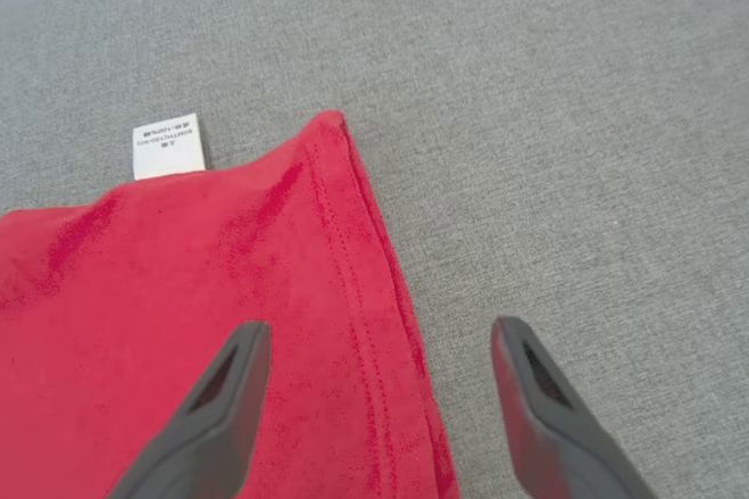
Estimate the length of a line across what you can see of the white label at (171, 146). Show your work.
Actual size: about 2.8 cm
Edge pixels: (131, 153), (201, 141)
Size in the image = sqrt((201 - 131)^2 + (153 - 141)^2) = 71 px
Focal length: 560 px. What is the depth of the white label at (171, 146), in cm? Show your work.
Depth = focal length * actual size / size in the image = 560 * 2.8 / 71 = 22.1 cm
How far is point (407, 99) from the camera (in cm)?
21.8
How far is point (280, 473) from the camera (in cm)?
16.9
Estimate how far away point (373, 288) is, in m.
0.181
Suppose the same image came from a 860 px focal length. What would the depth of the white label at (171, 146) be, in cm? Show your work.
Depth = focal length * actual size / size in the image = 860 * 2.8 / 71 = 33.9 cm
